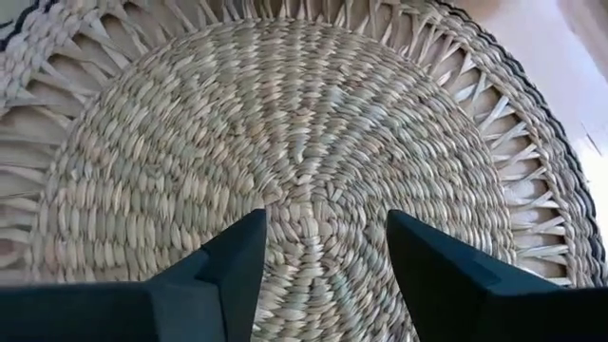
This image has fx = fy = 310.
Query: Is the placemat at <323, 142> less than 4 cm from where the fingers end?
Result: No.
